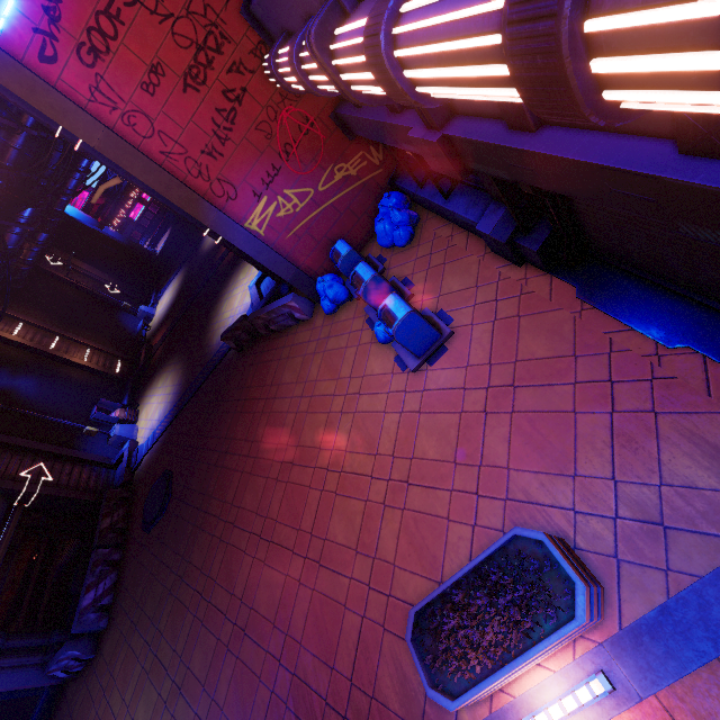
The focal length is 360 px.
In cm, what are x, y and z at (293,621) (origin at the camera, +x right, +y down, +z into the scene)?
(-128, 501, 690)

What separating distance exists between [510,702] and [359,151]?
35.7 ft

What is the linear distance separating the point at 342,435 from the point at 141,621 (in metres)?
8.87

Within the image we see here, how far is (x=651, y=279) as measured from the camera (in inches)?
198

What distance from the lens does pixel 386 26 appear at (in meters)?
2.74

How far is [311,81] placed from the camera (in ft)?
17.5

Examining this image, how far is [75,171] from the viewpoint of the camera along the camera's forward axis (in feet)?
63.0

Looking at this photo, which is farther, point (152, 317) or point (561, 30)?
point (152, 317)

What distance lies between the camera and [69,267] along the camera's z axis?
79.3 ft

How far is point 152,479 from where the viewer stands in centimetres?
1450

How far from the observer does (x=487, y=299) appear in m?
6.96

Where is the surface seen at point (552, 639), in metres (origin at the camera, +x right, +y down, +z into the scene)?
(1.93, 2.80, 3.61)

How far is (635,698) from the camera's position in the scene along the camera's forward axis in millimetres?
3633

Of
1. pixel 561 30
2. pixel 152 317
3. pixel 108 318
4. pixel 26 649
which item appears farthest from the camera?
pixel 152 317

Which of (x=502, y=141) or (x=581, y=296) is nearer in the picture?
(x=502, y=141)

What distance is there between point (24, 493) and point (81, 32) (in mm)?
15760

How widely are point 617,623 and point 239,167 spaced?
10500 mm

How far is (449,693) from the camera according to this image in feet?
13.5

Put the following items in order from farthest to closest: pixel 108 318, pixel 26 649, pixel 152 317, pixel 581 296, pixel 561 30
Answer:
1. pixel 152 317
2. pixel 108 318
3. pixel 26 649
4. pixel 581 296
5. pixel 561 30

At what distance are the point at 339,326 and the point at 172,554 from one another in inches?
340

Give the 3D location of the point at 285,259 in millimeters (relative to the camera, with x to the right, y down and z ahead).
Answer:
(-2098, -2823, 10094)

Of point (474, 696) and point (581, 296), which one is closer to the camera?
point (474, 696)

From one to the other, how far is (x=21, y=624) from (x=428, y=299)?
17.5 m
